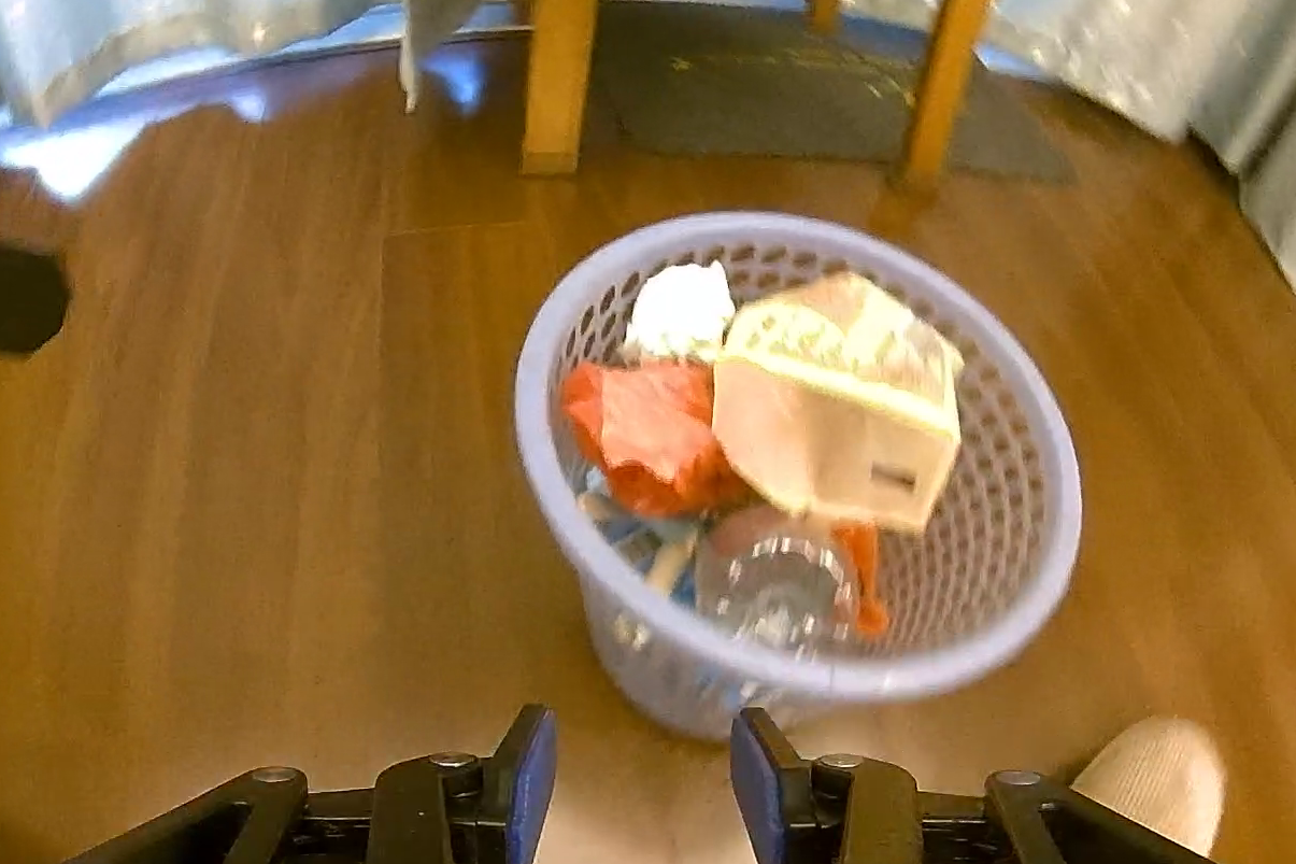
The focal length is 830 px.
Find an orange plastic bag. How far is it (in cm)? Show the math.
Position in the image: (641, 423)
Endpoints: (630, 367), (677, 515)
Apparent size = √((677 - 630)² + (515 - 367)²) = 155 px
True size ≈ 7.4 cm
Distance = focal length × true size / apparent size = 830 × 7.4 / 155 = 39.6 cm
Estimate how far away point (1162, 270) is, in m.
0.847
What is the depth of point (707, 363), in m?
0.391
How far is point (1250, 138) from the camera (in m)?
0.946
